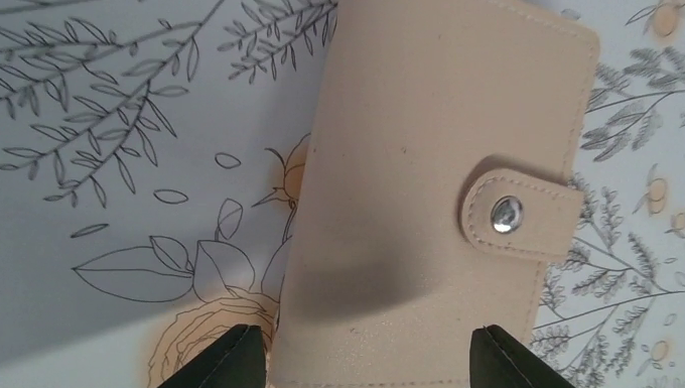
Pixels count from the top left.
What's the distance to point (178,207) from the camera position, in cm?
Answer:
10.6 cm.
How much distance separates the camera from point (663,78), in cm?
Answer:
14.9 cm.
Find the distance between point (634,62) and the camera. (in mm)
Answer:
143 mm.
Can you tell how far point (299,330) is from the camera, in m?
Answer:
0.105 m.
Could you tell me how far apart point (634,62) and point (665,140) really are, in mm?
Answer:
34 mm.
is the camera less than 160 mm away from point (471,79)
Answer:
Yes.
